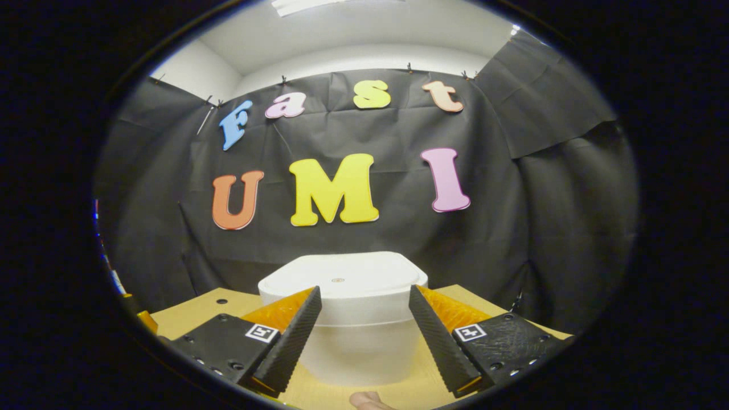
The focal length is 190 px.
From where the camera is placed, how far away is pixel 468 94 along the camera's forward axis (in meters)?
0.689

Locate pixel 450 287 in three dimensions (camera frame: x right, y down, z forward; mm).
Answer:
(361, 373, 657)

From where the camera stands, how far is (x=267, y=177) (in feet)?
2.318

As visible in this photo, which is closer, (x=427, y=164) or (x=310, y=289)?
(x=310, y=289)

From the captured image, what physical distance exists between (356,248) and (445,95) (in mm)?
979

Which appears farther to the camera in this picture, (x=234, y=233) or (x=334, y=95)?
(x=334, y=95)

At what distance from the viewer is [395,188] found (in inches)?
27.82

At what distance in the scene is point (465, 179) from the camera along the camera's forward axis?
2.201ft

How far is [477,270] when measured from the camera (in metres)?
0.668

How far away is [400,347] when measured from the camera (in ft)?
0.553

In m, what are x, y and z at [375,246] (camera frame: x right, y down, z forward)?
(0.032, 0.158, 0.686)

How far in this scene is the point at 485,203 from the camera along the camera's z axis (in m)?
0.678

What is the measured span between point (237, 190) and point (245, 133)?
365 mm

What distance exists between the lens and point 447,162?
68.2cm

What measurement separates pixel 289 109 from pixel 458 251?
1.132 metres

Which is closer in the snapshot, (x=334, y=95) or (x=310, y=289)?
(x=310, y=289)

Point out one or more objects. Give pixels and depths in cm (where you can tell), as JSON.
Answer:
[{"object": "lid", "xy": [342, 279]}, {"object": "garbage bin", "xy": [347, 324], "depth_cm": 16.0}]

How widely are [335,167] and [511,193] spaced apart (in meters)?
0.816
